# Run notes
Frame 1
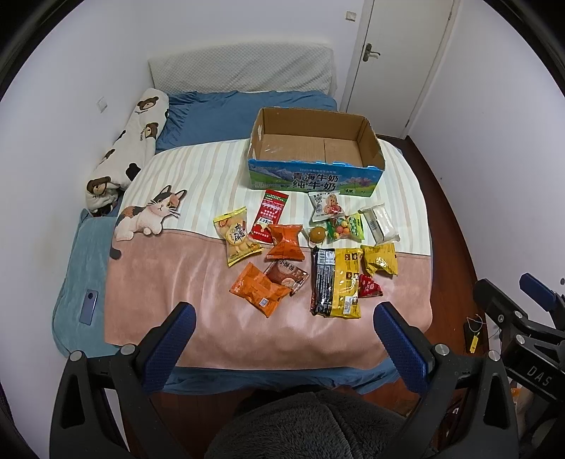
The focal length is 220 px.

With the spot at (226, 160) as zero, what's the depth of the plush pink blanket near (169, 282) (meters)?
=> approx. -0.115 meters
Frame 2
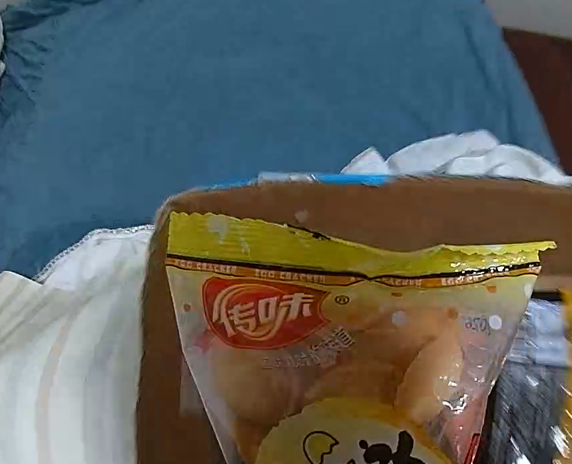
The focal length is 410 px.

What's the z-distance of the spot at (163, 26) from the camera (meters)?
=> approx. 0.890 meters
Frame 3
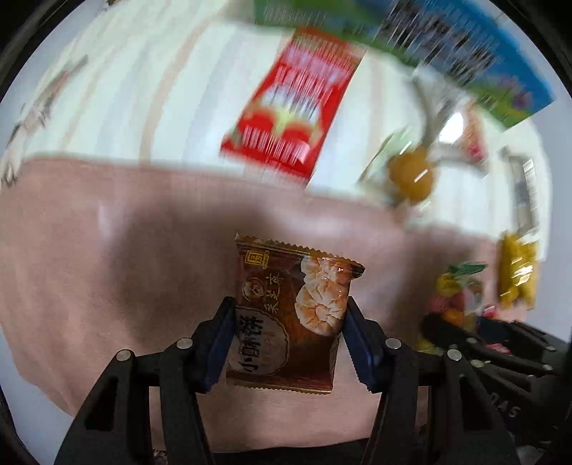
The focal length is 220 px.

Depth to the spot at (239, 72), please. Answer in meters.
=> approx. 0.124 meters
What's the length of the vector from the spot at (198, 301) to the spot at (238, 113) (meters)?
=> approx. 0.126 meters
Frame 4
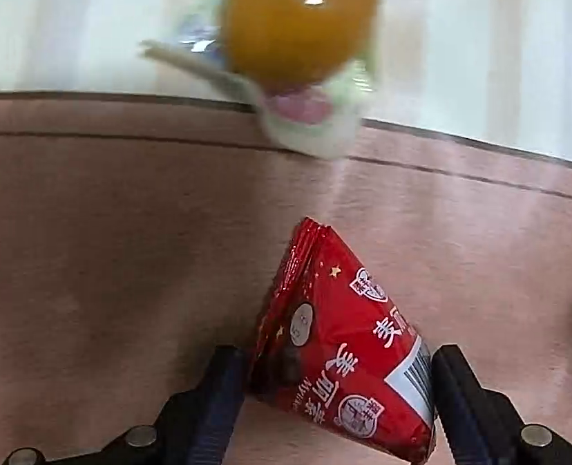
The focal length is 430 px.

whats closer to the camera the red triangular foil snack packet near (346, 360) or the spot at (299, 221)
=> the red triangular foil snack packet near (346, 360)
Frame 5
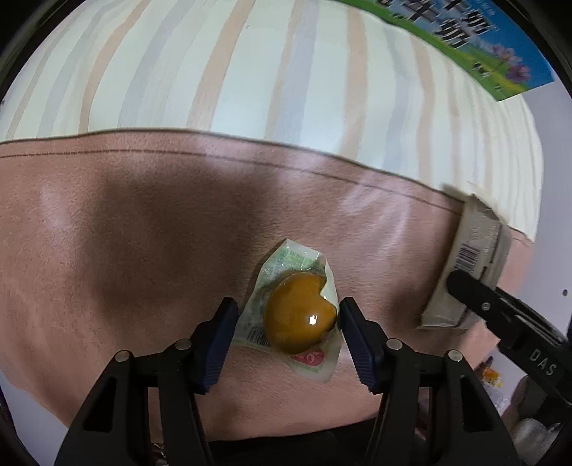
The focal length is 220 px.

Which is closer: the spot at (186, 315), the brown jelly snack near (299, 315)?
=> the brown jelly snack near (299, 315)
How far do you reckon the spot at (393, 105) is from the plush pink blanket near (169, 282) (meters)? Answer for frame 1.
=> approx. 2.275 meters
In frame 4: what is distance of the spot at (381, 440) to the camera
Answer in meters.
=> approx. 0.091 meters
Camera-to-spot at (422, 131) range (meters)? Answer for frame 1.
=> approx. 1.863 meters
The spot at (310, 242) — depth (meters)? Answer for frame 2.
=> approx. 0.088 meters
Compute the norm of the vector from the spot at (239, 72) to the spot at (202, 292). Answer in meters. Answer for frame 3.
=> approx. 0.160 meters
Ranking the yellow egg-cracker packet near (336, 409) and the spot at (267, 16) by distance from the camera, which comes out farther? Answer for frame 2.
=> the spot at (267, 16)
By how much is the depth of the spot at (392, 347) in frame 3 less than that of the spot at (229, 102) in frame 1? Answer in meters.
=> 1.164 meters
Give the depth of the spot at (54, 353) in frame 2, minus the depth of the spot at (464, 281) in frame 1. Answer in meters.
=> -0.982 meters
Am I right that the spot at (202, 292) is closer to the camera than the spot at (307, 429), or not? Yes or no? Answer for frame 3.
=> yes
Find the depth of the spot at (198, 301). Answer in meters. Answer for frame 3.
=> approx. 0.129 meters
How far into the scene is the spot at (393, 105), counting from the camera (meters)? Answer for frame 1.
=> approx. 1.621 meters
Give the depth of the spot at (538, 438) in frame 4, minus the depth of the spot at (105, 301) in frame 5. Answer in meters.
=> -0.054 meters
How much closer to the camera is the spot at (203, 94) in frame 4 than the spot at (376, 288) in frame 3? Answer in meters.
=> 0.033 meters
